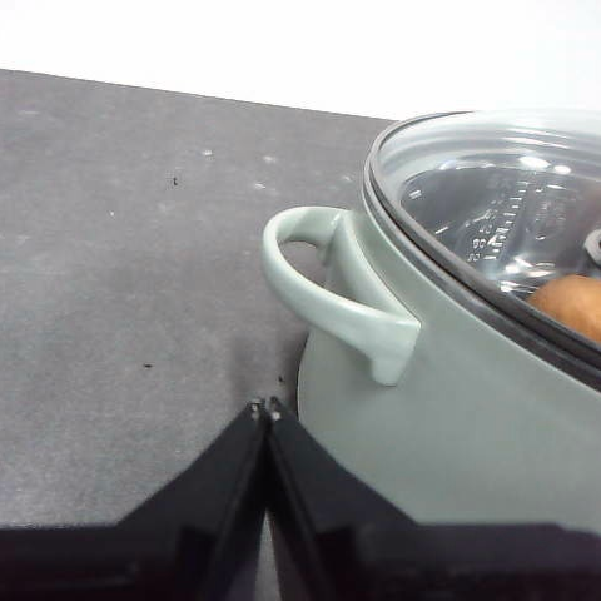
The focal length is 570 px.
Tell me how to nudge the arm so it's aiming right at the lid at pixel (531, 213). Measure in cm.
14.1 centimeters right and 0.9 centimeters up to line up with the lid at pixel (531, 213).

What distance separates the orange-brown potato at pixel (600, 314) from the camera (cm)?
Looks like 23.3 centimeters.

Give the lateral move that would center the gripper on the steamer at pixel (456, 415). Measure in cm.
Approximately 5.5 centimeters right.

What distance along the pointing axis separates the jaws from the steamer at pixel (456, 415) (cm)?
About 2.7 centimeters along the axis.

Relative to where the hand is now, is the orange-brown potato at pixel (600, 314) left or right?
I'm going with right.

